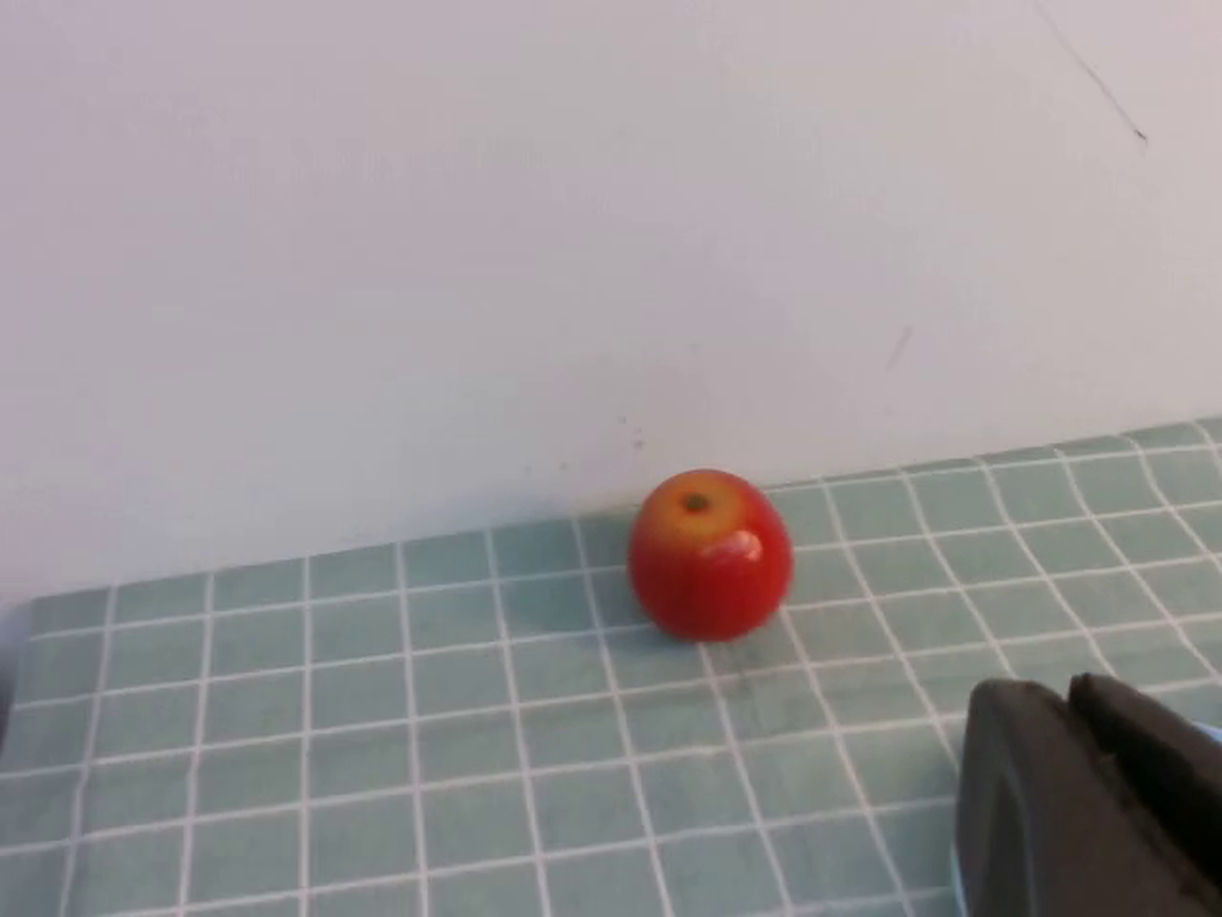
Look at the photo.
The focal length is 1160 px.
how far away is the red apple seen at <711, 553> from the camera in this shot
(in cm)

Close to 56.3 cm.

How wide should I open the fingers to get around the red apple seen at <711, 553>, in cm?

It measures about 8.2 cm.

